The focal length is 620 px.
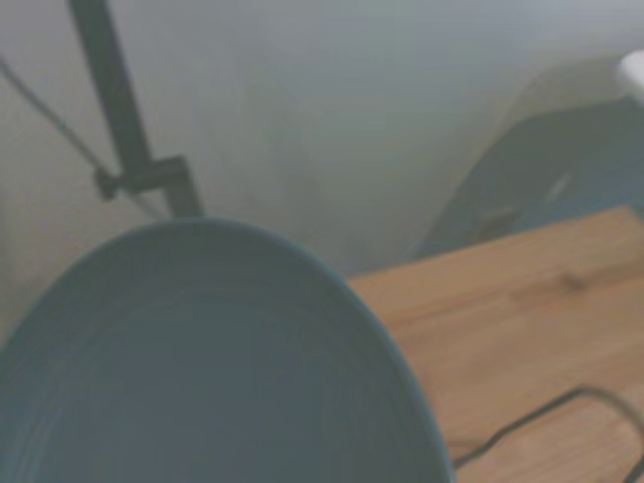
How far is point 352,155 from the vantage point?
858 mm

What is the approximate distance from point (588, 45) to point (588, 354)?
53.9 cm

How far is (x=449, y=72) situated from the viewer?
0.78 metres

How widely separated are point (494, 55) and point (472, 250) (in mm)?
397

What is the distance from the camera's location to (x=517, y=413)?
407 mm

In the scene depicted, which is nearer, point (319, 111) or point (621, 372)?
point (621, 372)

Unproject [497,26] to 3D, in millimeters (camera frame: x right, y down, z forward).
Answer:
(212, -261, 745)

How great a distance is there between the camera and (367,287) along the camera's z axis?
1.498 feet

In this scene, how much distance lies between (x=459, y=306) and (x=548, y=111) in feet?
1.86

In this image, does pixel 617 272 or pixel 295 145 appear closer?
pixel 617 272

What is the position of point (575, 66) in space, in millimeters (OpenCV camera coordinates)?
(346, -243, 849)

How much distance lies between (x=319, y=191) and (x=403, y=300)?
46.9 cm

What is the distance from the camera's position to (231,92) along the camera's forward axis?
2.304ft

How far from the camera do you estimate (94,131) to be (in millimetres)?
674

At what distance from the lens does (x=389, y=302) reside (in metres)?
0.45

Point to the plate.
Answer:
[201,372]

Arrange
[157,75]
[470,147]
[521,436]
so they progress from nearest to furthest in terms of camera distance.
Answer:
1. [521,436]
2. [157,75]
3. [470,147]

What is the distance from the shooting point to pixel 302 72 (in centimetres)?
70.9
